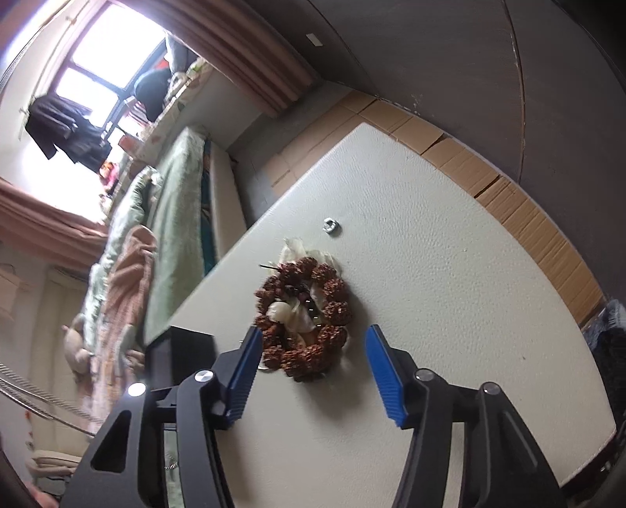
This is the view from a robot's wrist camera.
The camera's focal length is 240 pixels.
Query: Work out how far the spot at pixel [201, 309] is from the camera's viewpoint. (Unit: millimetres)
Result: 299 millimetres.
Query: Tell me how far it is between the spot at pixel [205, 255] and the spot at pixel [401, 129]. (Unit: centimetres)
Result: 82.2 centimetres.
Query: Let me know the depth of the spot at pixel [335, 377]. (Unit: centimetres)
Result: 16.2 centimetres.
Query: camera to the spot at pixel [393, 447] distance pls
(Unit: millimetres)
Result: 118 millimetres.
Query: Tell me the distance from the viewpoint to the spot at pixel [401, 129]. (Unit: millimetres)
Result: 769 millimetres.
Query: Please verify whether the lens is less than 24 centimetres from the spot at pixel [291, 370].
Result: Yep.
